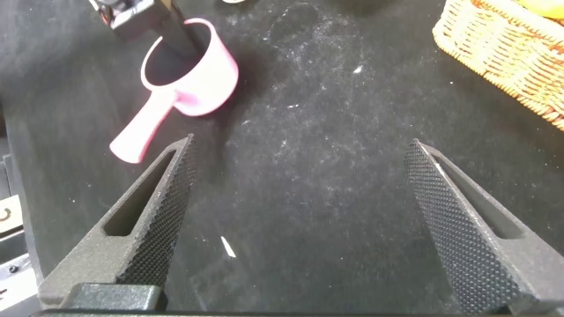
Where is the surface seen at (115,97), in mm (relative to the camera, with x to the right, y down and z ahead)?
(-212, -82, 365)

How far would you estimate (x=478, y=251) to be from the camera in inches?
3.16

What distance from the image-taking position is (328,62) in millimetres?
297

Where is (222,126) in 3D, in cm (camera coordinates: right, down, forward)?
(-6.1, -3.7, 30.4)

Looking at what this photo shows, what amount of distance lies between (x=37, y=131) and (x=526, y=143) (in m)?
0.544

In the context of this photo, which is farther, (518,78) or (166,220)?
(518,78)

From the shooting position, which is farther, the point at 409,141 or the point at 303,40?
the point at 303,40

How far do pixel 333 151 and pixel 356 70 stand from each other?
0.089 meters

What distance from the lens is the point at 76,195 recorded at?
1.064 ft

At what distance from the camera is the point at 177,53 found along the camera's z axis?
28.5 centimetres

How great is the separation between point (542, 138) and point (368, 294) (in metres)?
0.180

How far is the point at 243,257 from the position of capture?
0.249m

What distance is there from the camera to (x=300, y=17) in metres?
0.330

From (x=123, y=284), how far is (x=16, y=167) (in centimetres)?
42.8

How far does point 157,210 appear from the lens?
3.59 inches

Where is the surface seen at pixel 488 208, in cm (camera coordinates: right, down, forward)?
(6.5, 1.5, 8.8)

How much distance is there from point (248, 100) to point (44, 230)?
0.273 metres

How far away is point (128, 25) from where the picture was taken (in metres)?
0.232

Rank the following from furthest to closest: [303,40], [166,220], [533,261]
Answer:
[303,40] → [166,220] → [533,261]

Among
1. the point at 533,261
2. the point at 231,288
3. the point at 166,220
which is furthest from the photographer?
the point at 231,288

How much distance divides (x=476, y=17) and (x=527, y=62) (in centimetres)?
5.0

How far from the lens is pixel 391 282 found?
0.697 ft
